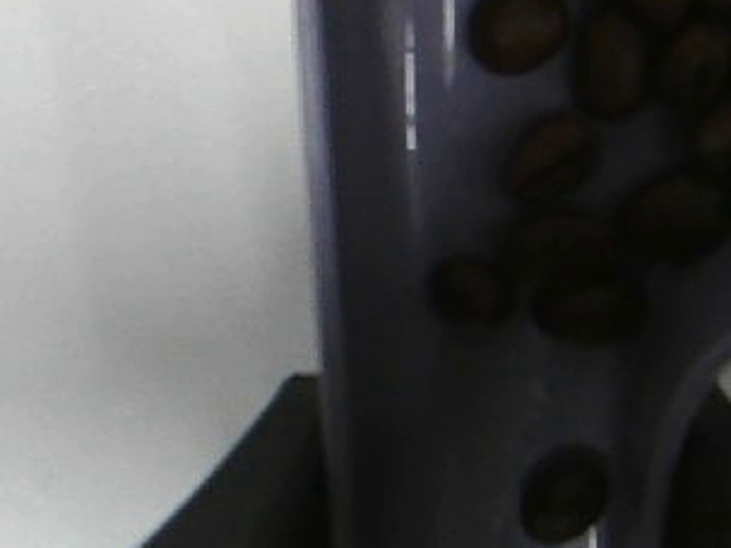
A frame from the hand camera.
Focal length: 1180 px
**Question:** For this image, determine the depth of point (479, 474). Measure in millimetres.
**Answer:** Approximately 141 mm.

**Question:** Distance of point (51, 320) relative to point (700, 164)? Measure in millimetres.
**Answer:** Around 76 mm, point to point.

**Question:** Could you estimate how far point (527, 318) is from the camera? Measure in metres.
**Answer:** Estimated at 0.134 m.

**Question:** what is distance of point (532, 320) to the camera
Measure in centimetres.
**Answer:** Its depth is about 13.4 cm.

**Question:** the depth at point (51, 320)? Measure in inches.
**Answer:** Close to 5.6 in.

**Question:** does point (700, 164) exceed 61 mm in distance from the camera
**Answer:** yes

